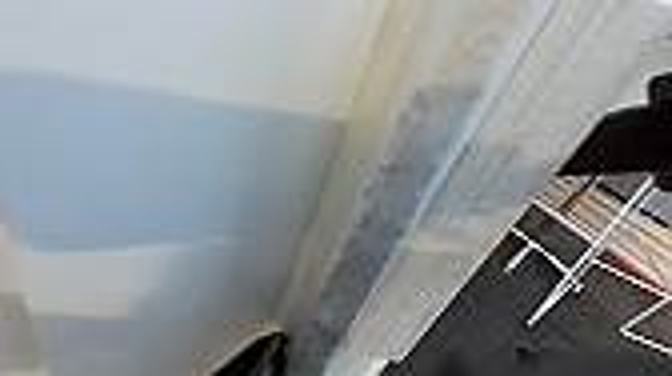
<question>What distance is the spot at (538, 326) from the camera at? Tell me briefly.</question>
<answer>Approximately 1.57 m.</answer>
